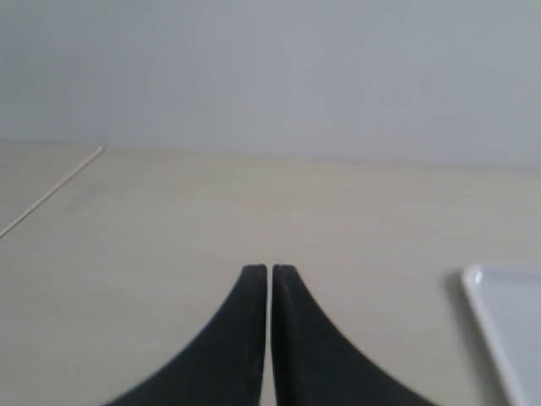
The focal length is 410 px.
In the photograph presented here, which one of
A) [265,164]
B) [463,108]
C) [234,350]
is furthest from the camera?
[265,164]

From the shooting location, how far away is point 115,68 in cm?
64.8

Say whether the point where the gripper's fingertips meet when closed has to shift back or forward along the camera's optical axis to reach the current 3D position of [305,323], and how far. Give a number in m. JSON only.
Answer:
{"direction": "back", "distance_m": 0.035}

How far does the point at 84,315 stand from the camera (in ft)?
1.31

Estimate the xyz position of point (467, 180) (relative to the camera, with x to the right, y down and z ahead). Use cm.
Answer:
(32.3, -0.6, 68.0)

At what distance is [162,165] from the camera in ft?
2.33

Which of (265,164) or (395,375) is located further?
(265,164)

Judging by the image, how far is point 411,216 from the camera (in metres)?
0.58

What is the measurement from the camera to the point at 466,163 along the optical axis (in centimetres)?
65.1

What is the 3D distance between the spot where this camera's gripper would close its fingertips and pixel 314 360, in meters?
0.05

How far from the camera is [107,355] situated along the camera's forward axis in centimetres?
36.0

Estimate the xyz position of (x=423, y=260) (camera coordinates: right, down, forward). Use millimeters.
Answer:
(181, 89, 491)

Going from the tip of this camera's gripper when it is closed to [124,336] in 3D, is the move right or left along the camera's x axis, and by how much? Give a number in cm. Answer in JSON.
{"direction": "left", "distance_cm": 13.2}

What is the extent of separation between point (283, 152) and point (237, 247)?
9.06 inches

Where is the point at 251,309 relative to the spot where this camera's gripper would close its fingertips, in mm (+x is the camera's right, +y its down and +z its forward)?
(-5, -5, -30)

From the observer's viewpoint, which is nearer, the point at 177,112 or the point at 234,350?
the point at 234,350

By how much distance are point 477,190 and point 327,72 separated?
0.30 metres

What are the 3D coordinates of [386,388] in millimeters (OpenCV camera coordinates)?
(18, 31, 63)

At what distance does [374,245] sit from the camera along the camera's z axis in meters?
0.52

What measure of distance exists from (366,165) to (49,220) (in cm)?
48.5

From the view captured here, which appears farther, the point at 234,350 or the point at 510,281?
the point at 510,281

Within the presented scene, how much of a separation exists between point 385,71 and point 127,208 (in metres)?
0.41

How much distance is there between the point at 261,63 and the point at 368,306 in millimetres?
372

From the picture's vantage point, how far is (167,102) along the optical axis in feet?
2.19

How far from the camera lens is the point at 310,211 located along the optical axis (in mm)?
584

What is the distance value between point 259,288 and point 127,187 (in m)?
0.57

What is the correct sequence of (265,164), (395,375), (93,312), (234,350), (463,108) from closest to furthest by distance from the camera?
1. (234,350)
2. (395,375)
3. (93,312)
4. (463,108)
5. (265,164)
